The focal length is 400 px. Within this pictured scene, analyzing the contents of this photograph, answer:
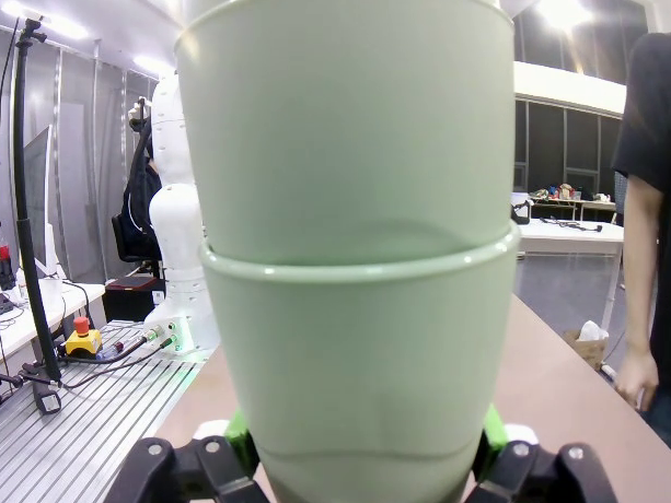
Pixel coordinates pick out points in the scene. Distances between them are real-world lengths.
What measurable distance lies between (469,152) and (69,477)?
694mm

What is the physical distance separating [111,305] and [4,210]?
1.66 metres

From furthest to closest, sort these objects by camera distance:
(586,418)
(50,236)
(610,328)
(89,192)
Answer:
(89,192)
(610,328)
(50,236)
(586,418)

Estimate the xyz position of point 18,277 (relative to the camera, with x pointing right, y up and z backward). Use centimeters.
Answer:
(-100.0, -7.0, -93.7)

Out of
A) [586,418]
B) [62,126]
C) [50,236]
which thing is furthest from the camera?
[62,126]

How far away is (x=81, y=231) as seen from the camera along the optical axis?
3638 mm

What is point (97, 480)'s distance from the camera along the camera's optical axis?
451mm

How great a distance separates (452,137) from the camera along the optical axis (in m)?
0.06

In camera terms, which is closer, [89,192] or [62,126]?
[62,126]

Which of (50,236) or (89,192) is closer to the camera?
(50,236)

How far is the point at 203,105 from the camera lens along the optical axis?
6.6cm

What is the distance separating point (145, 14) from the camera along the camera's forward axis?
2.92m

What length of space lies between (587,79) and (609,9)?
1404 millimetres

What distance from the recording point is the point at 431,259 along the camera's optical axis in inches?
2.58

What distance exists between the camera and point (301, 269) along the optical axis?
6.7cm

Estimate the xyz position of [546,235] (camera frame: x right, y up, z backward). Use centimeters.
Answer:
(105.4, 8.6, -175.6)

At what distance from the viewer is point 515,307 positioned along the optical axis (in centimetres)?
78.0

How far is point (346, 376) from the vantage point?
0.231 feet

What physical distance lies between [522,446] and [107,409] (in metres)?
0.79

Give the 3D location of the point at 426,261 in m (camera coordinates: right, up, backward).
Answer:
(0.015, -0.002, -0.065)

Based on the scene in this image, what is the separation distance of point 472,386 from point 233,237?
0.06m

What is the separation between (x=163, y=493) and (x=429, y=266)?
0.272 ft

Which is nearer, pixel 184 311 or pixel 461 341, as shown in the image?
pixel 461 341
